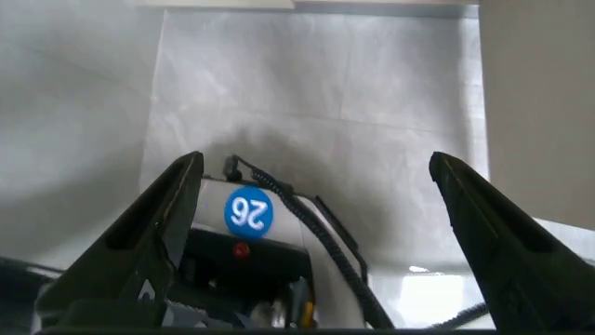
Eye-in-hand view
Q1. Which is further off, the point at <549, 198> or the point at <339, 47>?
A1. the point at <339, 47>

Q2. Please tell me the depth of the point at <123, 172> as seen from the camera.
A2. ~34.2 in

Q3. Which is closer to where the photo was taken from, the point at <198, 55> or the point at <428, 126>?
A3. the point at <428, 126>

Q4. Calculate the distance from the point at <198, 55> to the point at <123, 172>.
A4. ~15.9 in

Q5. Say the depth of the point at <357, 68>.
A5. ~31.2 in

